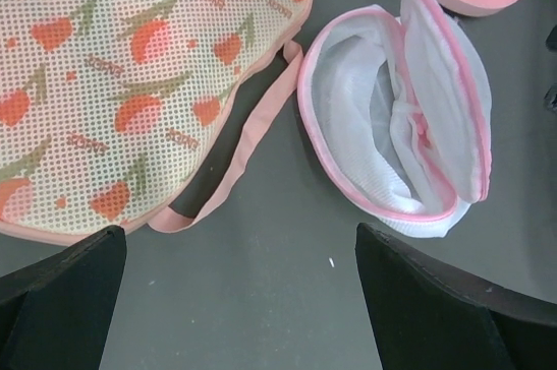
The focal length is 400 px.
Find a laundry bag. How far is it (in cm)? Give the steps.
Location: (395, 95)
Edges: (357, 10), (450, 228)
Size in the image = √((450 - 357)² + (228 - 10)²) = 237 px
True size ≈ 18.0 cm
Depth = focal length × true size / size in the image = 400 × 18.0 / 237 = 30.4 cm
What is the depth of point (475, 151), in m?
0.242
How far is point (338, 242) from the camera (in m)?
0.324
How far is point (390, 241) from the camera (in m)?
0.122
